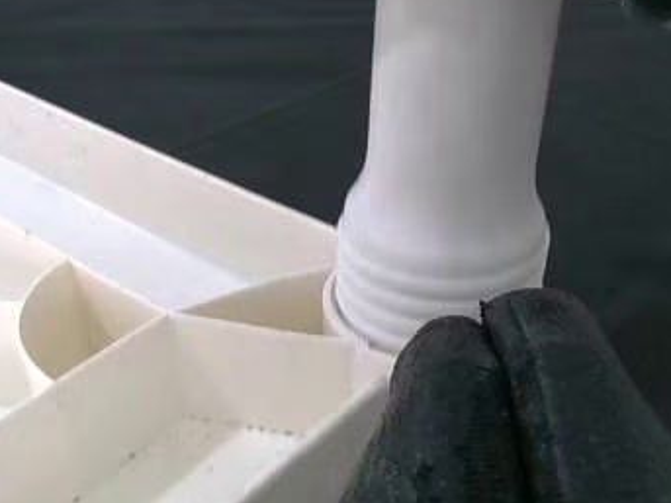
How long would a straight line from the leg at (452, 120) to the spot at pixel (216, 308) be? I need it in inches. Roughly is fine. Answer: 3 inches
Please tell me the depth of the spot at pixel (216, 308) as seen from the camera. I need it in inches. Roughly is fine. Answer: 8 inches
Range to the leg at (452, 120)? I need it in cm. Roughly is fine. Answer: 15 centimeters
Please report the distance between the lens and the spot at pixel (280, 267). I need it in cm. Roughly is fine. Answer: 23 centimeters
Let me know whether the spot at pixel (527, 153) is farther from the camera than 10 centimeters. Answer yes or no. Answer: yes
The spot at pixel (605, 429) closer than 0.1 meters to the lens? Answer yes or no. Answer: yes
